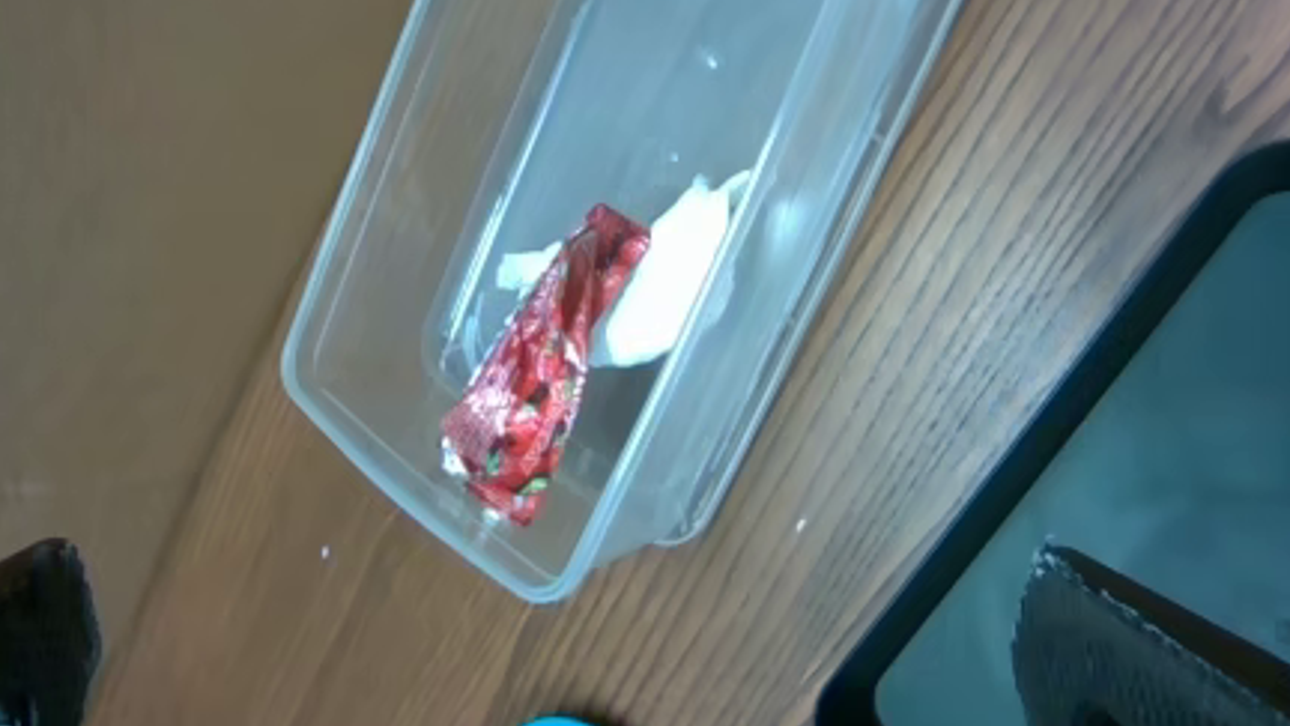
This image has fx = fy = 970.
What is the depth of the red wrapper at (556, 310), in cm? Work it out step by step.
Actual span ≈ 13.2 cm
Edge pixels: (478, 493), (602, 204)
Span in the image = √((602 − 478)² + (493 − 204)²) = 314 px
Depth = focal length × actual span / span in the image = 970 × 13.2 / 314 = 40.8 cm
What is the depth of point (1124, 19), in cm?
35.5
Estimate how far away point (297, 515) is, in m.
0.588
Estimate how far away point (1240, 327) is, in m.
0.322
